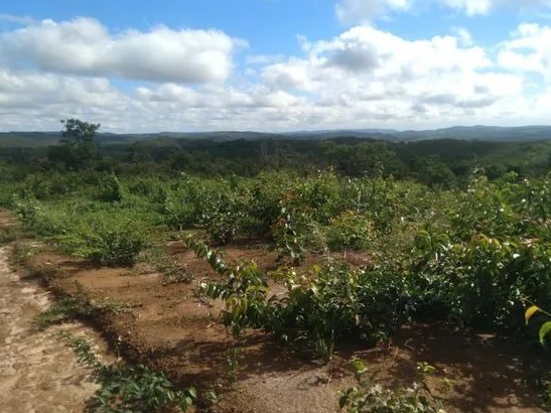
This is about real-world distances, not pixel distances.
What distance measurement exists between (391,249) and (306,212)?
307 centimetres

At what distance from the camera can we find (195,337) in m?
4.12

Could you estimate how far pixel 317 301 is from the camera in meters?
3.62

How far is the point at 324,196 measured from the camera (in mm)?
8476

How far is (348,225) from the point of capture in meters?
6.90

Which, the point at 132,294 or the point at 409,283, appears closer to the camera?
the point at 409,283

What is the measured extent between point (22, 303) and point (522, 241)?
16.7 feet

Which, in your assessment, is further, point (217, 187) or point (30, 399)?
point (217, 187)

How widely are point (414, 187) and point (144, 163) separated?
16.6 m

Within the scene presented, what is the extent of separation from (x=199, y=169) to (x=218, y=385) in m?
20.5

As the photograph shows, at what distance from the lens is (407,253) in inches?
167

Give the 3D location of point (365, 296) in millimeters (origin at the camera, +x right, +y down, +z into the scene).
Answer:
(706, 710, 3768)

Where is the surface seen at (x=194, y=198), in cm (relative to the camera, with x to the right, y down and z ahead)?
(-169, -16, 1017)

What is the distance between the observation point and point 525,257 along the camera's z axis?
129 inches

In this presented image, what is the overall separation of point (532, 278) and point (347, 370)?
145 cm

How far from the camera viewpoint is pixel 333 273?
3.89 m

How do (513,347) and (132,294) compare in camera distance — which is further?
(132,294)

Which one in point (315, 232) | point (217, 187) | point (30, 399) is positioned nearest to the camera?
point (30, 399)

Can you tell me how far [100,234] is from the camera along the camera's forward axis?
7.31m

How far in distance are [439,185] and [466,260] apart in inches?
440

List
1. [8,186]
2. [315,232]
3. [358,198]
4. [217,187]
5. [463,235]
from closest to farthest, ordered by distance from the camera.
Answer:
1. [463,235]
2. [315,232]
3. [358,198]
4. [217,187]
5. [8,186]

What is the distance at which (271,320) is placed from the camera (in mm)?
3693

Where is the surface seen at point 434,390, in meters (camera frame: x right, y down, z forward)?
(1.01, 1.17, 3.03)
